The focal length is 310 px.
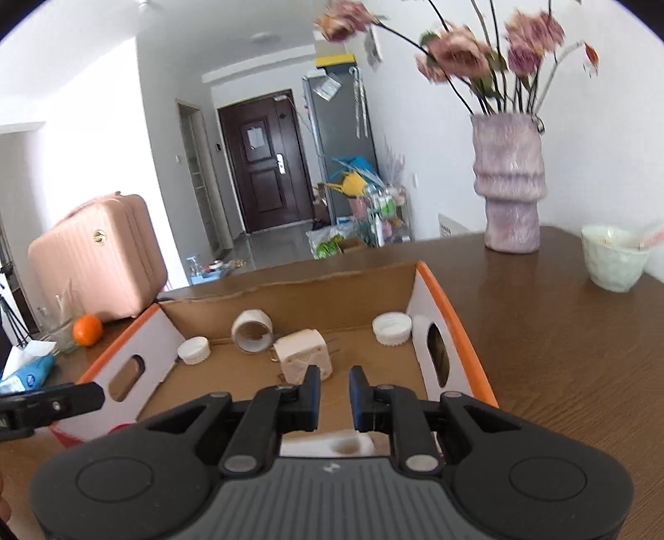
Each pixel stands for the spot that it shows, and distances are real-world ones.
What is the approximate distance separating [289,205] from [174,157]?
2.162 m

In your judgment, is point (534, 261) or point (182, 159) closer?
point (534, 261)

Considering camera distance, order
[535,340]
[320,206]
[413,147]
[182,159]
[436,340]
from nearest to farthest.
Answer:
1. [436,340]
2. [535,340]
3. [413,147]
4. [182,159]
5. [320,206]

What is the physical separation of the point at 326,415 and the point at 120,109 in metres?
3.115

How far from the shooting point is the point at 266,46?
2903mm

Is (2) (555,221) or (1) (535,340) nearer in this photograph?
(1) (535,340)

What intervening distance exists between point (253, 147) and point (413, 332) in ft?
15.211

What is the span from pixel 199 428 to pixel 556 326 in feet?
1.123

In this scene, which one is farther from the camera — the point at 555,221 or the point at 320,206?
the point at 320,206

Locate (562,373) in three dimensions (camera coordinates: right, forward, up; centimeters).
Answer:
(20.3, 21.3, -6.5)

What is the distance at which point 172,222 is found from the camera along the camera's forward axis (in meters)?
2.510

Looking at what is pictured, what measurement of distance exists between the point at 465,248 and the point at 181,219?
2.921 meters

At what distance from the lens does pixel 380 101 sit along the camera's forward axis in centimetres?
199.0

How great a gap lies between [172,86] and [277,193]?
232.3 centimetres

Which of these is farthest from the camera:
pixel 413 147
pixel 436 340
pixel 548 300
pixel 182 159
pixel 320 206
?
pixel 320 206

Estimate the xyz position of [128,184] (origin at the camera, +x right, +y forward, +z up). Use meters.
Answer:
(-1.861, 2.205, 1.045)

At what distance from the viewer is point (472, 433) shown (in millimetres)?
64

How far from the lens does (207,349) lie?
34.3 centimetres

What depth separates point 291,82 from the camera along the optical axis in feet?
12.060

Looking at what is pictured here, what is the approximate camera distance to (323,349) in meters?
0.264

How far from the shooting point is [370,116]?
2.491m

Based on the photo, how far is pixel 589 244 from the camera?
304mm

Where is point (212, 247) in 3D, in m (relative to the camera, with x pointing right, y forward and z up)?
(-1.454, 3.482, 0.627)
